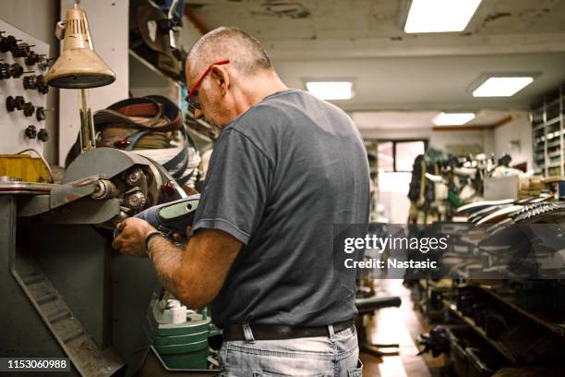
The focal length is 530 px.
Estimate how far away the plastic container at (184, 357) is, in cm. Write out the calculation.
Endpoints: (155, 352), (209, 348)
Actual span ≈ 20.5 cm
Span in pixels = √((209 − 155)² + (352 − 348)²) = 54 px
Distance from the camera = focal length × actual span / span in pixels = 530 × 20.5 / 54 = 201.2 cm
